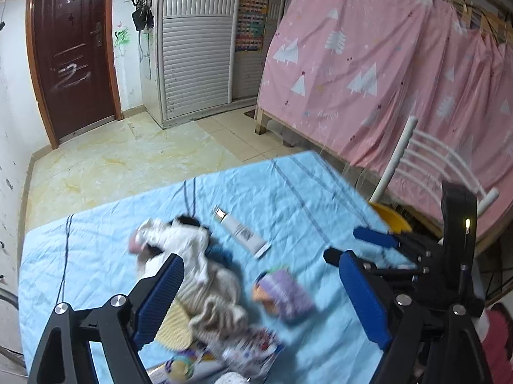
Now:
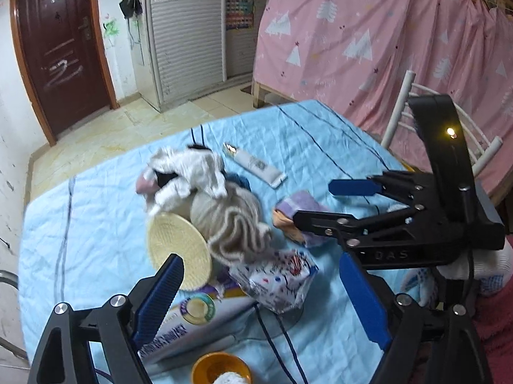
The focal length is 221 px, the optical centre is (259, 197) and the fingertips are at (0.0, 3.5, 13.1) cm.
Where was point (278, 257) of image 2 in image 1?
[250, 333]
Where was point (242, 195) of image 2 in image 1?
[222, 277]
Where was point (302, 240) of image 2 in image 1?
[276, 313]
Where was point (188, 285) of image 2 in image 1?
[173, 345]
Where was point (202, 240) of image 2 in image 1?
[185, 316]
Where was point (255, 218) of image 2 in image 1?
[232, 300]
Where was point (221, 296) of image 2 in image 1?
[199, 360]
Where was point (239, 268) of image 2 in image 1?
[215, 344]
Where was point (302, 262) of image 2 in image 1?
[271, 339]
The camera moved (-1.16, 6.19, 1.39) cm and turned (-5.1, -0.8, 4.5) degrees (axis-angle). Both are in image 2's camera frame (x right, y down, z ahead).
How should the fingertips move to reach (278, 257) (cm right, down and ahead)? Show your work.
Match in image 1: (250, 333)
Lens distortion: too large to triangulate
Depth by eye ~ 16.7 cm
Right of the camera = (x - centre x) * depth / focal length = (278 - 259) * 16.7 / 221 = 1.4 cm
Down from the camera = (y - centre y) * depth / focal length = (257 - 197) * 16.7 / 221 = 4.5 cm
Offset = (right, down, depth) - fingertips = (1.4, 4.5, 16.7) - (0.0, 3.5, 13.1) = (1.4, 1.0, 3.6) cm
Between the fingers? no
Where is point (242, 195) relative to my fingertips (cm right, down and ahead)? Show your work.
Match in image 1: (222, 277)
Lens distortion: too large to triangulate
Depth by eye ~ 18.6 cm
Right of the camera = (x - centre x) * depth / focal length = (242 - 259) * 18.6 / 221 = -1.4 cm
Down from the camera = (y - centre y) * depth / focal length = (195 - 197) * 18.6 / 221 = -0.2 cm
Offset = (right, down, depth) - fingertips = (-1.4, -0.2, 18.6) - (0.0, 3.5, 13.1) = (-1.4, -3.7, 5.5) cm
Between the fingers? no
